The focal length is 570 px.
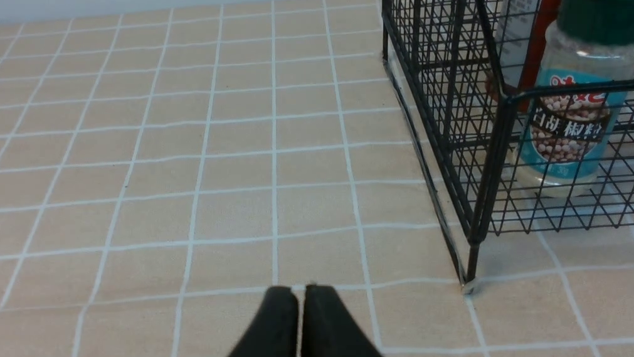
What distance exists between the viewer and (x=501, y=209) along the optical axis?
32.6 centimetres

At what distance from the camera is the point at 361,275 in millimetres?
295

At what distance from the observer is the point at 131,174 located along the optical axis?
36.6 centimetres

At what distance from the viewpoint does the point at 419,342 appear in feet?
0.869

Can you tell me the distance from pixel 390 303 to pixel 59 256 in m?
0.185

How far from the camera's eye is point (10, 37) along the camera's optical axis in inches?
20.61

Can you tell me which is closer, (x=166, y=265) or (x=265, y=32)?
(x=166, y=265)

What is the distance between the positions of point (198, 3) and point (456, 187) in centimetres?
37.4

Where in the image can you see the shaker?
[581,97]

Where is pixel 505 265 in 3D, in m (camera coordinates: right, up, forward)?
(0.097, -0.045, 0.298)

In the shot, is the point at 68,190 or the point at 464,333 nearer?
the point at 464,333

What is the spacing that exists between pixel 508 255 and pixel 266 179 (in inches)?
5.79

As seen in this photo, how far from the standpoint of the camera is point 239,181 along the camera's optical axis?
355 millimetres

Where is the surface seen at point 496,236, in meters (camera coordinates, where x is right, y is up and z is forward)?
(0.097, -0.031, 0.312)

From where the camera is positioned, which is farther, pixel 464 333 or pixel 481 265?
pixel 481 265

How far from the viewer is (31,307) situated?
0.287 meters

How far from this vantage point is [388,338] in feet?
0.876

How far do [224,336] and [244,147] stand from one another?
148 millimetres
